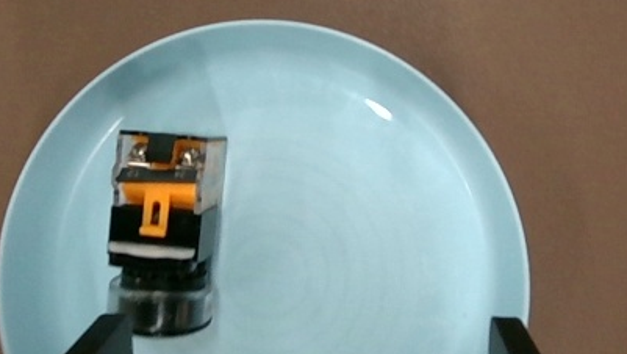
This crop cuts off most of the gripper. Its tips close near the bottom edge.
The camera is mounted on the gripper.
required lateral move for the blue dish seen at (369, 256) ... right
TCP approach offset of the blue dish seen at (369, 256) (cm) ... 6.1
